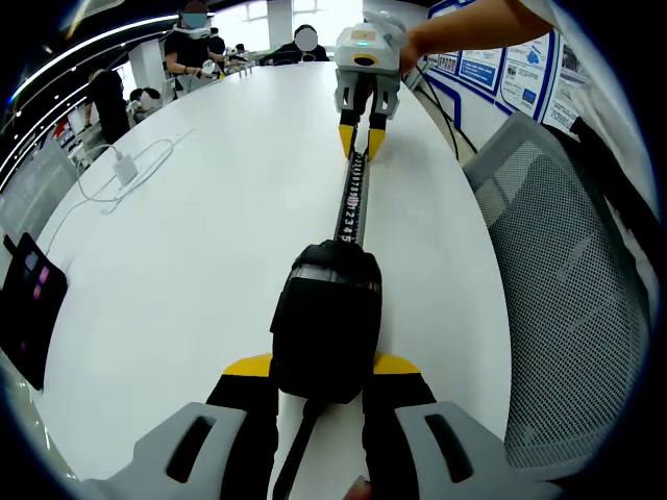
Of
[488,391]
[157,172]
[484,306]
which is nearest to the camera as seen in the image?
[488,391]

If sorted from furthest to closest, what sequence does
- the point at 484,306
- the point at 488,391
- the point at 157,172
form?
the point at 157,172 → the point at 484,306 → the point at 488,391

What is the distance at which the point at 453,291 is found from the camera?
176mm

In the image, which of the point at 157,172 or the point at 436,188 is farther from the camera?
the point at 157,172

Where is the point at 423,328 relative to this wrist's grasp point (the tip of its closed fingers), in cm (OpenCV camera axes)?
(7.3, 0.2, 4.2)

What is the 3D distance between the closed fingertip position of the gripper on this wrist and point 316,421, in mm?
56

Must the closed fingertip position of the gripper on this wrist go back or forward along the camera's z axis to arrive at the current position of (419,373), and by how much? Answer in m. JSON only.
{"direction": "back", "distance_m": 0.033}

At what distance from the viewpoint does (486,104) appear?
145.9cm

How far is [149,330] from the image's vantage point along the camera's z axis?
14.5 centimetres

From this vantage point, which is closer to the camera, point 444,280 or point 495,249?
point 444,280

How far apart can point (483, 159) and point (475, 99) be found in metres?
2.544

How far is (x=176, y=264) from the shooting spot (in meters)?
0.188

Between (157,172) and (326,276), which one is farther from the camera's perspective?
(157,172)

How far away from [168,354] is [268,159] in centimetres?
27.2

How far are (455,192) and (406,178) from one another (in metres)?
0.073

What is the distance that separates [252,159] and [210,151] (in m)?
0.108

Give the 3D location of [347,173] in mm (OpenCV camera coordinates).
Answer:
(24, -97, 255)

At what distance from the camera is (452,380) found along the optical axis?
5.14 inches

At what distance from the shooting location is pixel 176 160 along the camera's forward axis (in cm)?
31.1

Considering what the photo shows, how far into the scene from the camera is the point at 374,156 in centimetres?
29.6

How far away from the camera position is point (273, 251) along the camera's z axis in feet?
0.649

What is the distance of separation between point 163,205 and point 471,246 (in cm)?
39.3

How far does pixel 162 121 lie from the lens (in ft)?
1.705

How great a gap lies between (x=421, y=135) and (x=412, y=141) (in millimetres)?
46

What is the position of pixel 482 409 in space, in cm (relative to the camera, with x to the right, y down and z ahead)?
(12.6, 12.8, 11.1)

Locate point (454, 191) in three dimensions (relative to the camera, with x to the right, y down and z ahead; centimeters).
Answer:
(17.5, -8.6, 25.9)

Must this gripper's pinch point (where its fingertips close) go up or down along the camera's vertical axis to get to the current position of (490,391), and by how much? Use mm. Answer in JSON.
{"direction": "down", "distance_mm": 58}
